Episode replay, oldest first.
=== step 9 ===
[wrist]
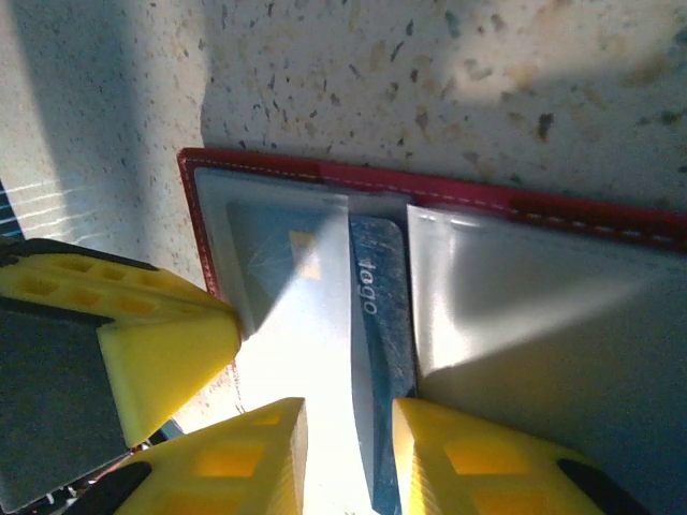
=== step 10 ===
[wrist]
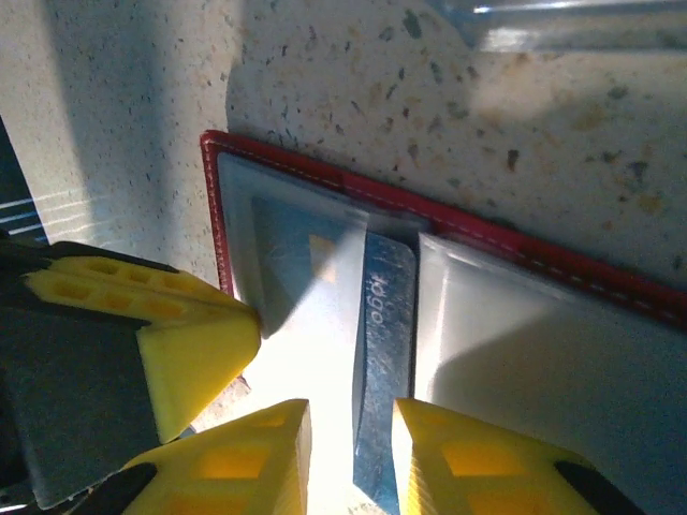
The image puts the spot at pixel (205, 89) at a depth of 13 centimetres.
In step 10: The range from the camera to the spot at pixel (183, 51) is 13 centimetres.
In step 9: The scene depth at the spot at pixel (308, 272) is 10 centimetres.
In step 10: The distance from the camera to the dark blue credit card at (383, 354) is 10 centimetres.
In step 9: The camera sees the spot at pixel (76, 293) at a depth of 11 centimetres.
